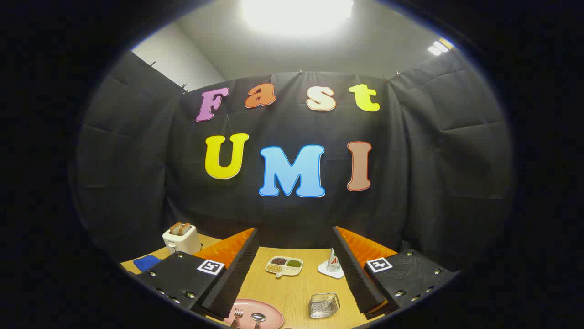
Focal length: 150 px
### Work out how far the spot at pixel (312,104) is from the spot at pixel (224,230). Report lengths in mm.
1020 mm

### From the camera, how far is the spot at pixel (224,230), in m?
0.785 m

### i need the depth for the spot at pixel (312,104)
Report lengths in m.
0.792 m

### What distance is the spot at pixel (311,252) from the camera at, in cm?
67.6 cm

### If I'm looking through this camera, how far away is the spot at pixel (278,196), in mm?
775 mm

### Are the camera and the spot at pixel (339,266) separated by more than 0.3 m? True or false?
true

